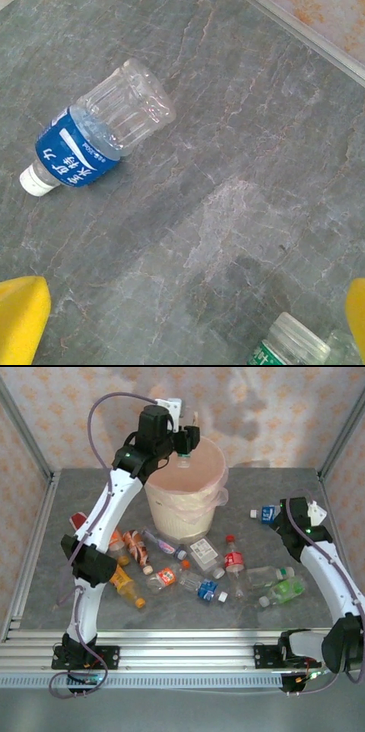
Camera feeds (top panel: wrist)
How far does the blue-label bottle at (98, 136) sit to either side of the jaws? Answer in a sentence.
The sideways correction needed to align the end effector with the blue-label bottle at (98, 136) is 8.4 centimeters to the left.
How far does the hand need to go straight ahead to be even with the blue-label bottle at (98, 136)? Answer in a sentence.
The axial distance from the jaws to the blue-label bottle at (98, 136) is 17.6 centimeters.
